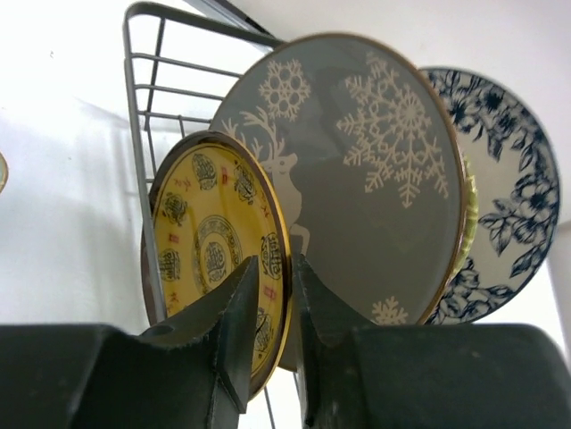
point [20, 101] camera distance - 10 inches
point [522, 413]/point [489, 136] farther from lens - Point [489, 136]
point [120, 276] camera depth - 10 inches
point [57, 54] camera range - 11 inches
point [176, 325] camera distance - 3 inches
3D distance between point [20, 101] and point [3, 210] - 3 inches
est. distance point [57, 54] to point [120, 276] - 8 inches
